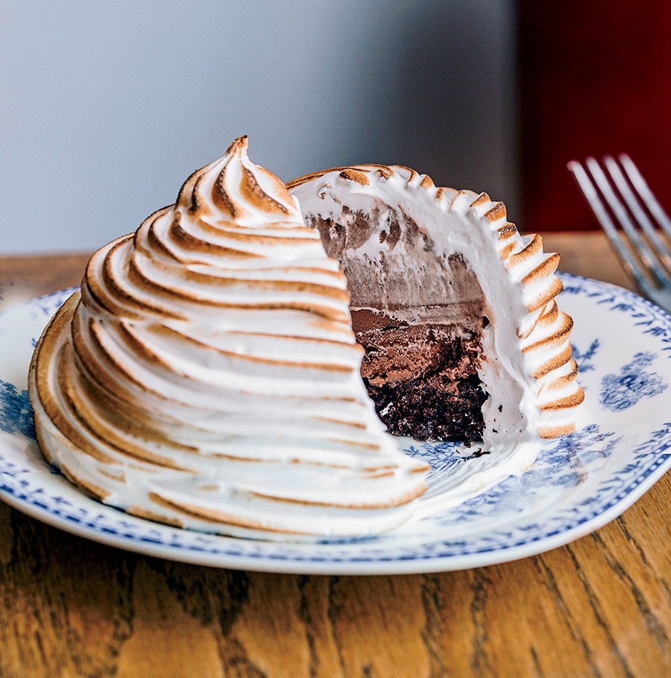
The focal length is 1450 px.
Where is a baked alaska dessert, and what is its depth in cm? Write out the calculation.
Position in the image: (220, 372)
Opposite edges: (121, 238), (336, 536)
Apparent size = √((336 - 121)² + (536 - 238)²) = 367 px
Actual size ≈ 11.3 cm
Distance = focal length × actual size / apparent size = 1450 × 11.3 / 367 = 44.6 cm
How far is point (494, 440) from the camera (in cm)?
53.8
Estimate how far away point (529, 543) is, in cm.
41.7
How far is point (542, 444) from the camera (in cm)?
51.9
